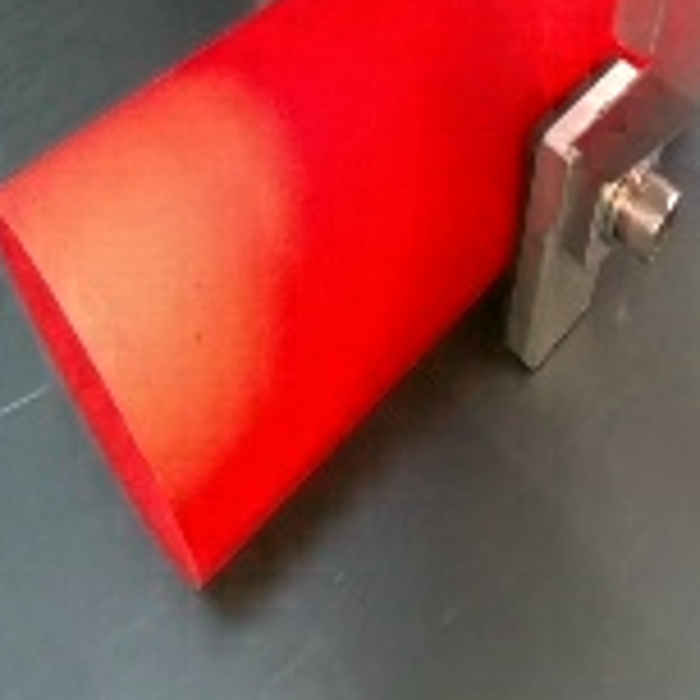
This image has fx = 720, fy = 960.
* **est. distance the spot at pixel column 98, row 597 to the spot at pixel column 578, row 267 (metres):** 0.090
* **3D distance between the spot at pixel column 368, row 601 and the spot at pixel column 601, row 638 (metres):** 0.037
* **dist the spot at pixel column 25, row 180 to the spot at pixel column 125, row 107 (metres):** 0.017
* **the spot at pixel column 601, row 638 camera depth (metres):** 0.111
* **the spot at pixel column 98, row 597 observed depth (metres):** 0.118
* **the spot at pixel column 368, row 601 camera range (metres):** 0.115
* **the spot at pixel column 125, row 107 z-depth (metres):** 0.108
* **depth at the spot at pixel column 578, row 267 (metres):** 0.123
